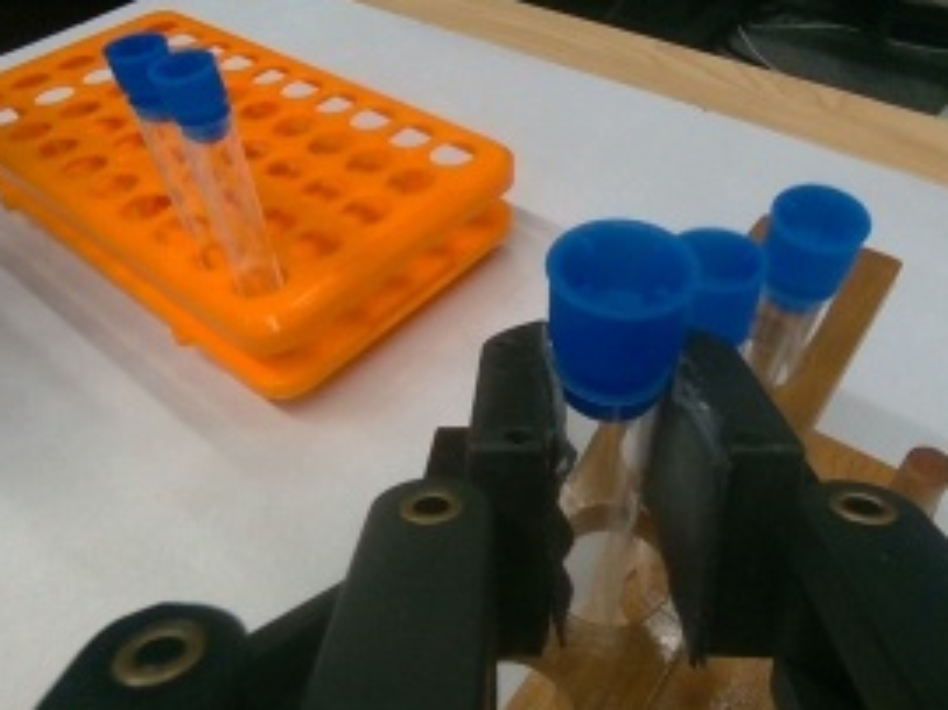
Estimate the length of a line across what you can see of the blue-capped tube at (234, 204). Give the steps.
Actual size ≈ 7.2 cm
Edges: (176, 53), (268, 291)
Size in the image = √((268 - 176)² + (291 - 53)²) = 255 px
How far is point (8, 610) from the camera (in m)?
0.217
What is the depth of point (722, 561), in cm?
7.8
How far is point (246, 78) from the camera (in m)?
0.334
